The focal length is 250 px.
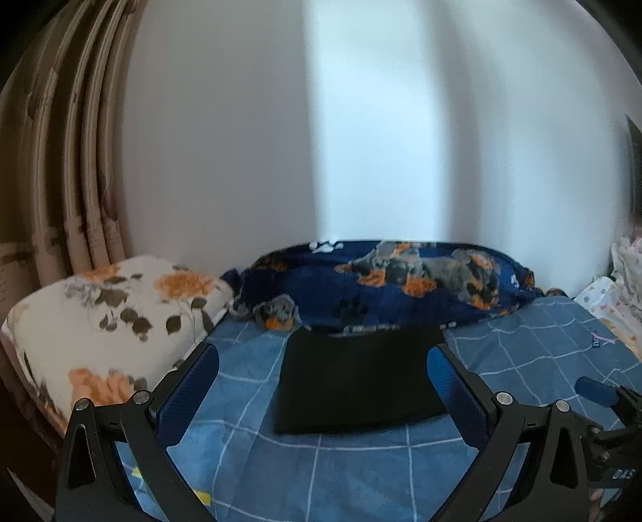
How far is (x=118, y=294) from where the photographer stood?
0.440m

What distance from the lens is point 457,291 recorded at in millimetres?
503

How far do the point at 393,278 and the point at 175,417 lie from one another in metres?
0.519

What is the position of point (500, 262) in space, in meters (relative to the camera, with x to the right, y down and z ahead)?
(0.518, -0.028, 0.578)

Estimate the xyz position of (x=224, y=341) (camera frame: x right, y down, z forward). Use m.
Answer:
(-0.224, 0.159, 0.518)

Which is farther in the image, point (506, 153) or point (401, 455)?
point (506, 153)

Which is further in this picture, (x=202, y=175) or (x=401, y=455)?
(x=202, y=175)

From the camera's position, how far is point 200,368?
8.9 cm

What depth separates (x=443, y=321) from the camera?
50.3 cm

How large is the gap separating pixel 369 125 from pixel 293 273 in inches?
17.22

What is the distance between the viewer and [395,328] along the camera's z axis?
0.508 metres

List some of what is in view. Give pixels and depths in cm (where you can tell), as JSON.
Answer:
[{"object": "floral pillow", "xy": [108, 313]}, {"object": "black pants", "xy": [357, 382], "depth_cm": 36.7}, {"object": "blue checked bedsheet", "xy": [249, 386], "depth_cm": 39.1}]

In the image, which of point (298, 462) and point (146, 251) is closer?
point (298, 462)

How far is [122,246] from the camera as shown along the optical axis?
26.45 inches

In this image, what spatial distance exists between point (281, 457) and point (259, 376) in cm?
17.8

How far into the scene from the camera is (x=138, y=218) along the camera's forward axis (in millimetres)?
693

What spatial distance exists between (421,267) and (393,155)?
0.303 metres

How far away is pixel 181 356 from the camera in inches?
17.53
